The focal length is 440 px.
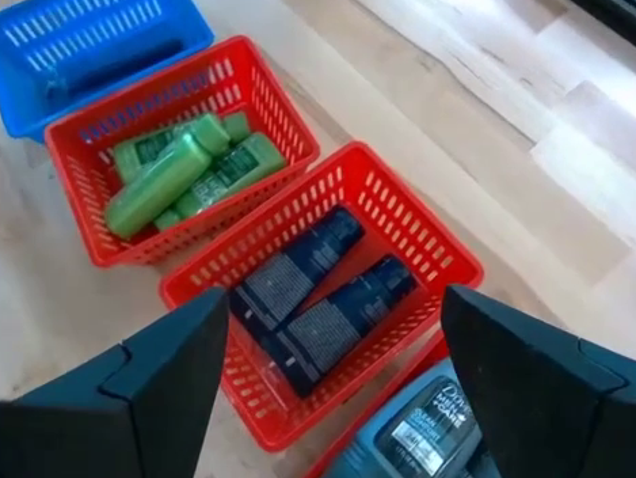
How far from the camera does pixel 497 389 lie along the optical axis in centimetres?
9.0

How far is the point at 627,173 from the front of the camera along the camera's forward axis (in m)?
0.328

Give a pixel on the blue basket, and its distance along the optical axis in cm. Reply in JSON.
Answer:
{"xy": [88, 54], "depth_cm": 36.1}

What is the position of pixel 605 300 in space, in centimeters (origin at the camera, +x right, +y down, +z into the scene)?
(19.1, 4.1, 29.9)

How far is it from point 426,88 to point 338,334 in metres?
0.210

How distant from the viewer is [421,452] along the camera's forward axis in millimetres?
195

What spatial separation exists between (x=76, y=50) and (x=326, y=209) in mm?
252

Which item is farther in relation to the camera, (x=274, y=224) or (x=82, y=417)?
(x=274, y=224)

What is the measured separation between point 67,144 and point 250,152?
124mm

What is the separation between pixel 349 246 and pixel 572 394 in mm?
225

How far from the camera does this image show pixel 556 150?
0.335 meters

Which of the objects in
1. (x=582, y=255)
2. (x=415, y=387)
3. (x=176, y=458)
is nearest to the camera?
(x=176, y=458)

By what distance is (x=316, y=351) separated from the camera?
276 mm

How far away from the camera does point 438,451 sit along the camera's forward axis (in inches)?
7.74

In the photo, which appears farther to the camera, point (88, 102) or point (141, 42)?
point (141, 42)

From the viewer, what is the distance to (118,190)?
0.314 metres

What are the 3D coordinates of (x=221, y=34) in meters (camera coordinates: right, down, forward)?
(-0.084, -0.177, 0.378)

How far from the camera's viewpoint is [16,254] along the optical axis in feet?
1.040
